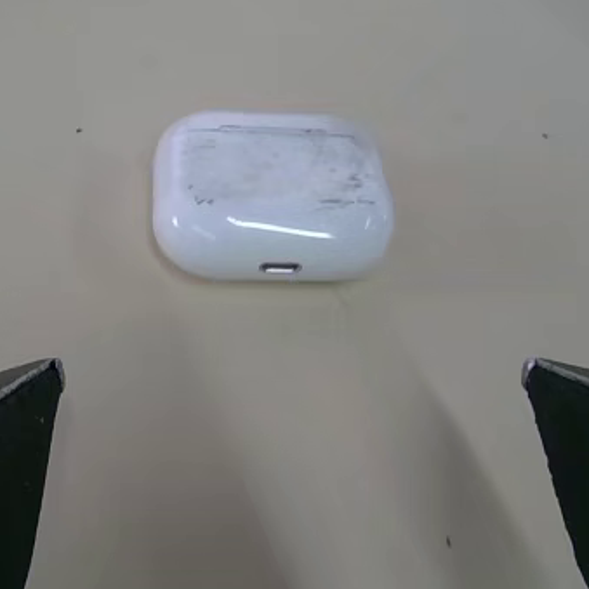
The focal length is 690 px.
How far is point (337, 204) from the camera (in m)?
0.143
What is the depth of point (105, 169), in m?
0.161
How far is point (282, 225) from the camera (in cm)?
13.9
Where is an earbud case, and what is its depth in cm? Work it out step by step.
Position in the image: (271, 197)
Edges: (151, 195), (391, 199)
Size in pixels = √((391 − 151)² + (199 − 195)²) = 240 px
Physical size ≈ 5.1 cm
Distance from the camera = focal length × physical size / size in pixels = 690 × 5.1 / 240 = 14.7 cm
